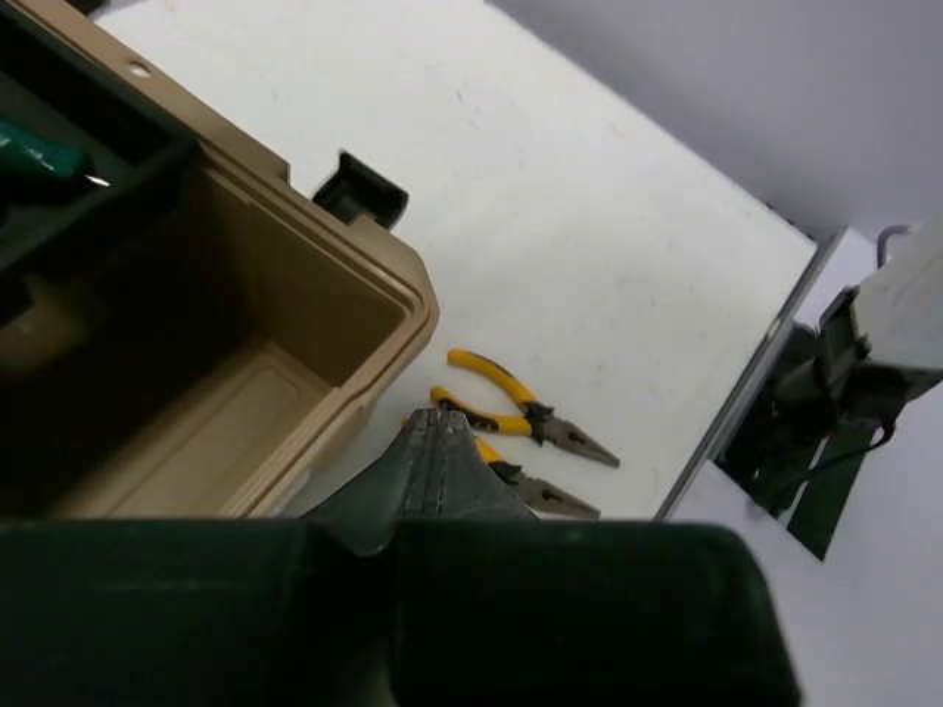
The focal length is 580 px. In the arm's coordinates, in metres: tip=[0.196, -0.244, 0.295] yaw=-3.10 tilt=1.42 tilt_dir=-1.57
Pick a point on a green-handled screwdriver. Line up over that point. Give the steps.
Green-handled screwdriver: pixel (31, 158)
Going straight down, the gripper lands at: (347, 590)
Gap right in the picture ≈ -0.194 m
Gap up in the picture ≈ 0.177 m
Picture right, in the arm's axes = (cos(yaw), sin(yaw)) = (cos(-3.10), sin(-3.10)) = (-0.999, -0.042)
Picture up, in the arm's axes = (-sin(yaw), cos(yaw)) = (0.042, -0.999)
Move = gap right × picture right + gap up × picture up = -0.194 × (-0.999, -0.042) + 0.177 × (0.042, -0.999) = (0.201, -0.169) m
Goal = tip + move = (0.196, -0.244) + (0.201, -0.169) = (0.397, -0.413) m
Distance to move = √(0.201² + (-0.169)²) = 0.263 m
Lined up already (within 0.02 m)? 0.263 ≥ 0.02, so no
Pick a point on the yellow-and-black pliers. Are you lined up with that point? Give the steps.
Yellow-and-black pliers: pixel (538, 423)
Going straight down, the gripper lands at: (347, 590)
Gap right in the picture ≈ 0.136 m
Gap up in the picture ≈ 0.128 m
Picture right, in the arm's axes = (cos(yaw), sin(yaw)) = (cos(-3.10), sin(-3.10)) = (-0.999, -0.042)
Picture up, in the arm's axes = (-sin(yaw), cos(yaw)) = (0.042, -0.999)
Move = gap right × picture right + gap up × picture up = 0.136 × (-0.999, -0.042) + 0.128 × (0.042, -0.999) = (-0.130, -0.134) m
Goal = tip + move = (0.196, -0.244) + (-0.130, -0.134) = (0.066, -0.378) m
Distance to move = √((-0.130)² + (-0.134)²) = 0.187 m
Lined up (within 0.02 m)? 0.187 ≥ 0.02, so no
